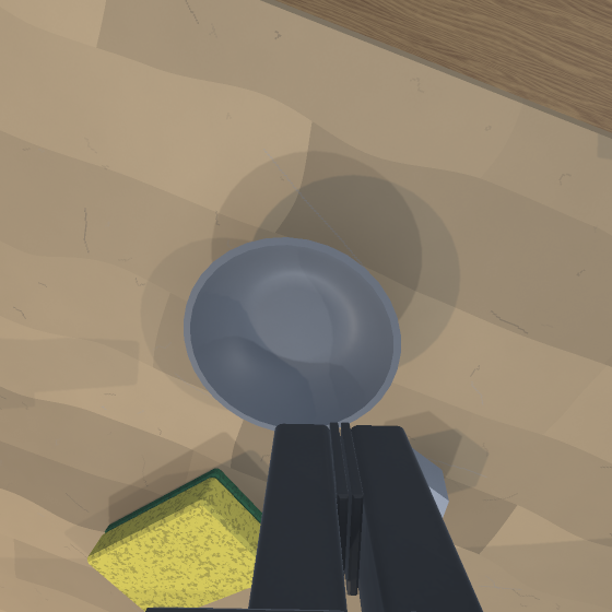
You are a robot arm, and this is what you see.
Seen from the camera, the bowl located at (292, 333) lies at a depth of 19 centimetres.
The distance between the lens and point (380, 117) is 16 centimetres.
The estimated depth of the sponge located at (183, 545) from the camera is 23 centimetres.
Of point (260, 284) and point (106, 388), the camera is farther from point (106, 388).
